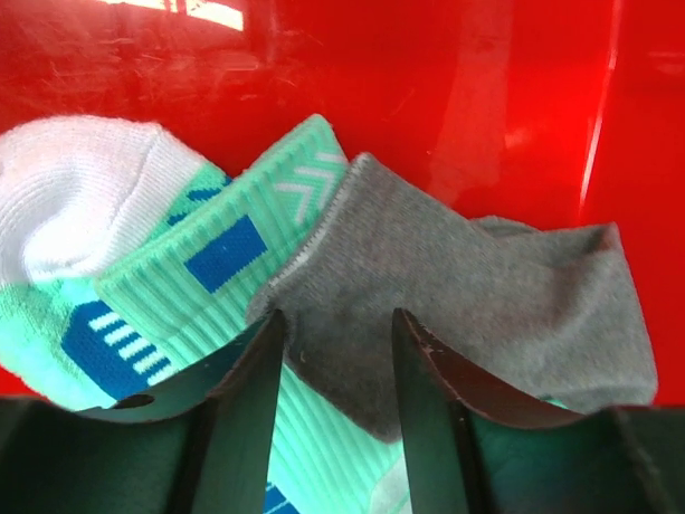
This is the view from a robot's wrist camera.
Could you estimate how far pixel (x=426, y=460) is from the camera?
82 mm

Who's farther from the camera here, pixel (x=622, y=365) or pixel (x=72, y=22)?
Pixel (x=622, y=365)

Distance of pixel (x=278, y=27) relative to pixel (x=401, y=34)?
39 mm

